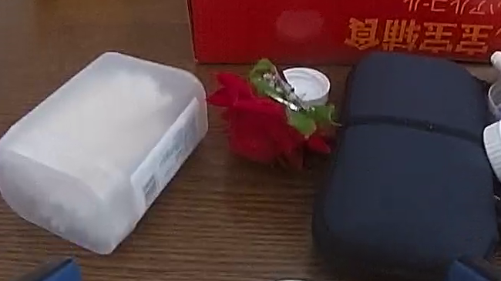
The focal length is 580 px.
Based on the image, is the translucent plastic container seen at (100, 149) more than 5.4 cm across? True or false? True.
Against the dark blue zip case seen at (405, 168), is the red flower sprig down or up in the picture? Up.
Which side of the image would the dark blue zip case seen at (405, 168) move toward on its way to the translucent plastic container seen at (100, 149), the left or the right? Left.
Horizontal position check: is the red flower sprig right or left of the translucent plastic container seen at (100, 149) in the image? Right.
